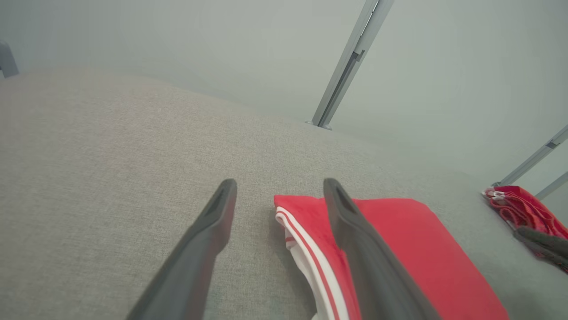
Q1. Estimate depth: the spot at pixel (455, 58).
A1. 684 mm

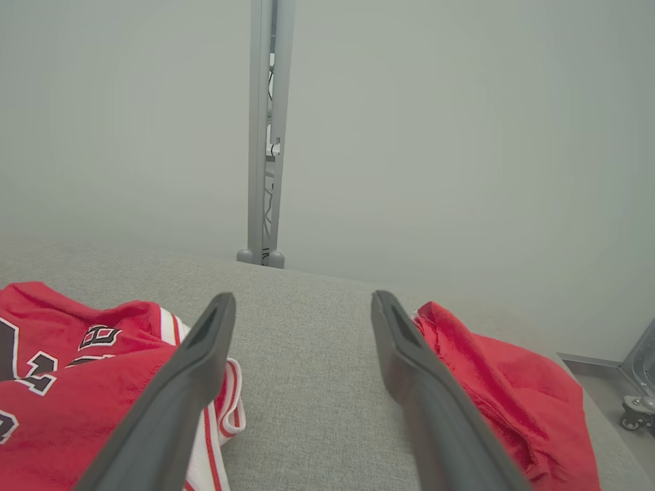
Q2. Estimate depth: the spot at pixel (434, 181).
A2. 745 mm

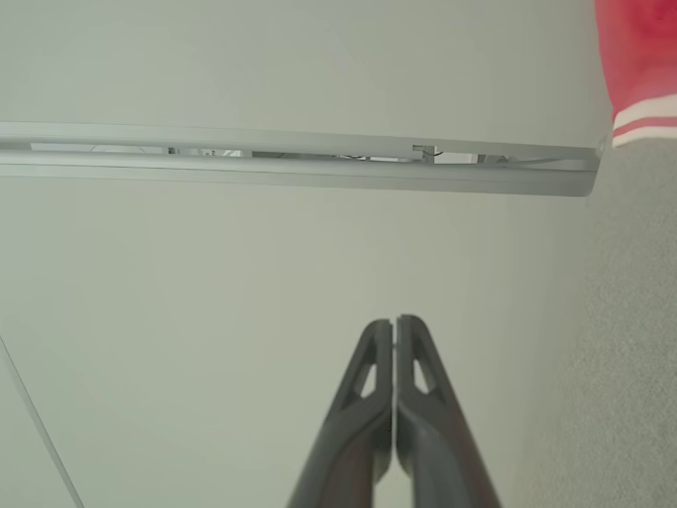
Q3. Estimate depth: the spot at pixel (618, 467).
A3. 257 mm

